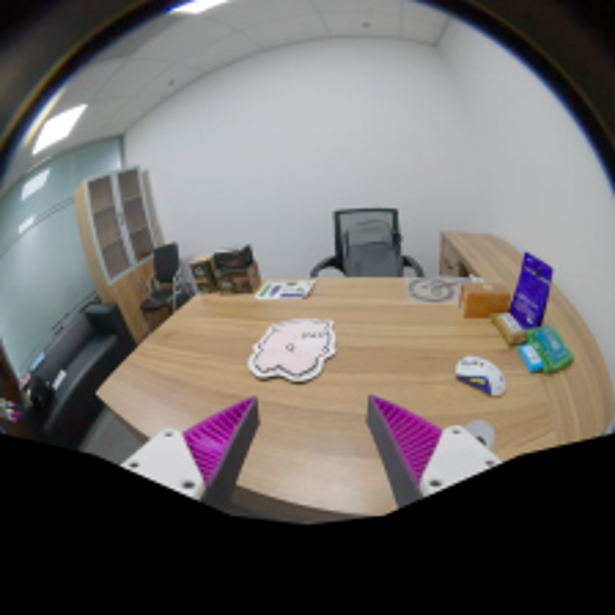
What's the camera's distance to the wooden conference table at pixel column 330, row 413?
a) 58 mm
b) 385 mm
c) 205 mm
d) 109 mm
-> b
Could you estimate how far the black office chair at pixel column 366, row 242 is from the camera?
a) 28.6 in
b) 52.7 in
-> b
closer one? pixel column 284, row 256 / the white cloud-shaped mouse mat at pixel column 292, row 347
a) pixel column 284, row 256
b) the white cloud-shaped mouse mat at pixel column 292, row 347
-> b
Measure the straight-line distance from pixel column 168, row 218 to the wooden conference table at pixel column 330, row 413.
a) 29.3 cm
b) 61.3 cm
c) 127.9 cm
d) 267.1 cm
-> d
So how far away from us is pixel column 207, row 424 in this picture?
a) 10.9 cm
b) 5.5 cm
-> a
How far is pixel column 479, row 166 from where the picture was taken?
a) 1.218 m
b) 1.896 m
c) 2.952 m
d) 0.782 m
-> a
